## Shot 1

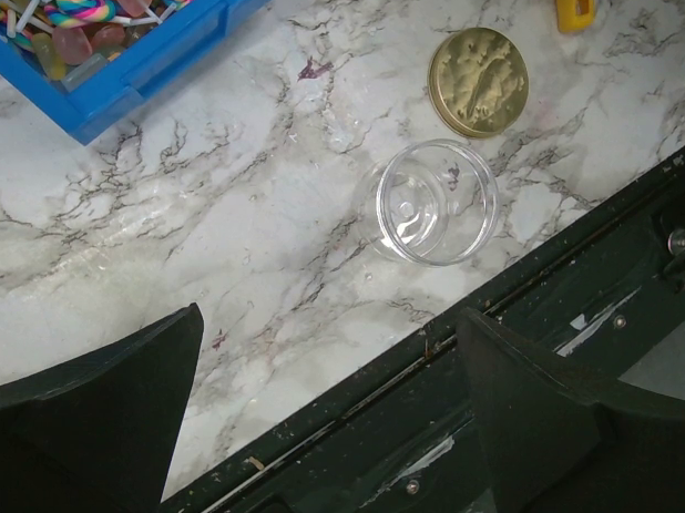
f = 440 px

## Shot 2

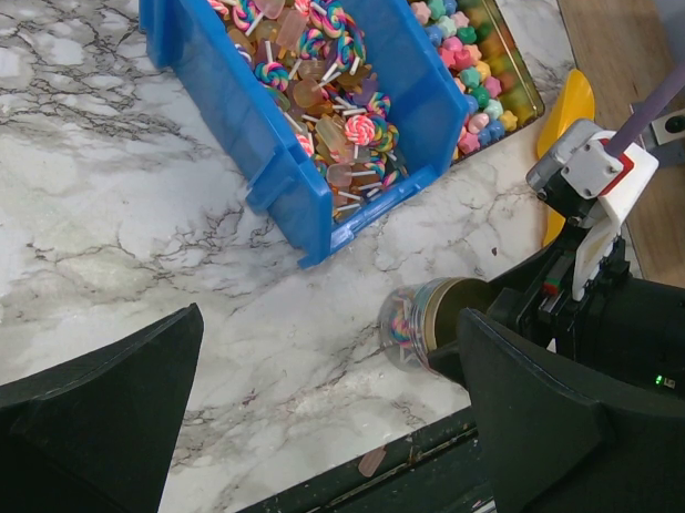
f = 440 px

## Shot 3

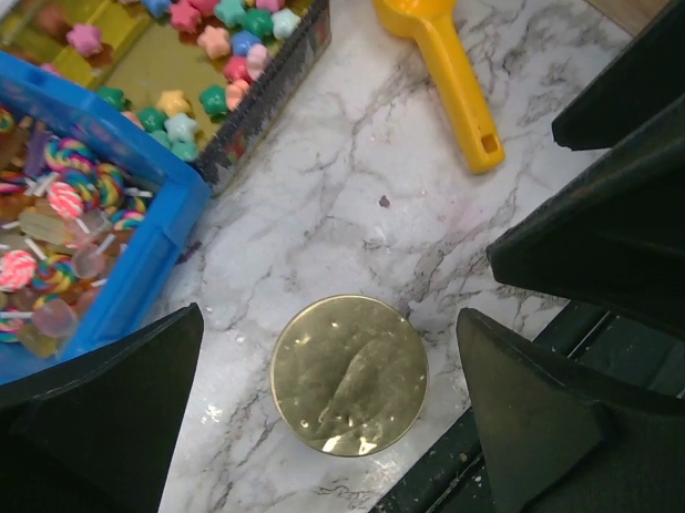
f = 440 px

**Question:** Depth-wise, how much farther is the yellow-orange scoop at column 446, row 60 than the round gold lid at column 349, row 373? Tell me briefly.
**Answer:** Roughly 7.6 centimeters farther from the camera.

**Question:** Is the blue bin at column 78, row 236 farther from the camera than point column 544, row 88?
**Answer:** no

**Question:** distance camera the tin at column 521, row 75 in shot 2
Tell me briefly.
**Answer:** 45.9 centimeters, roughly.

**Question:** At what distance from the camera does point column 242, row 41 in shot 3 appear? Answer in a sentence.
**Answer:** I'd say 32.6 centimeters.

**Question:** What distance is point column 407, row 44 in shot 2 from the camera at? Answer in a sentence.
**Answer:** It's roughly 32.6 centimeters from the lens.

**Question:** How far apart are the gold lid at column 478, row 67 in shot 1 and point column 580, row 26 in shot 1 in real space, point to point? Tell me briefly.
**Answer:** 10.5 centimeters or so.

